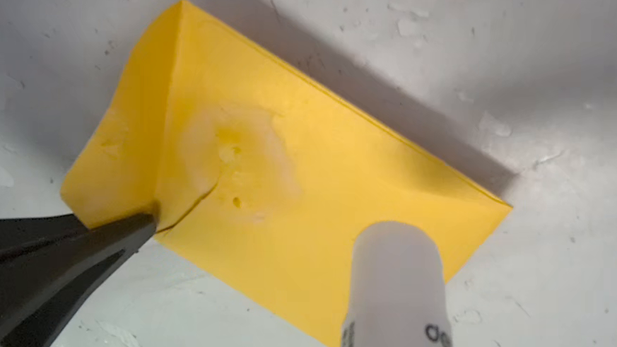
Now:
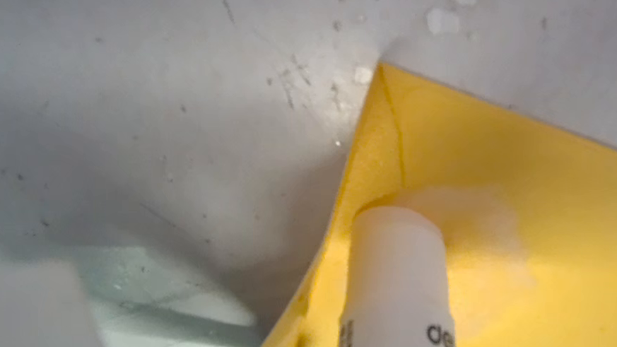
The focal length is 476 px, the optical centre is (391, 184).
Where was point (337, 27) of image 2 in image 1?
[342, 28]
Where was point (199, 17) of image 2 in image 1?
[259, 18]
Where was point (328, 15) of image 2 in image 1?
[337, 20]
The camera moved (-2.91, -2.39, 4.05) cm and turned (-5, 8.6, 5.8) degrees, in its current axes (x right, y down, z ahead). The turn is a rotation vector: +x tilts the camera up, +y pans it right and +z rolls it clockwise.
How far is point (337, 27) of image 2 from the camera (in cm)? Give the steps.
Same point in image 1: (342, 28)
Lens distortion: small, but non-square pixels can throw off triangulation
Depth ≈ 9.1 cm
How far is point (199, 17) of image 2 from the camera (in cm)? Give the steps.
Same point in image 1: (259, 18)
Lens distortion: small, but non-square pixels can throw off triangulation
Depth ≈ 9.3 cm
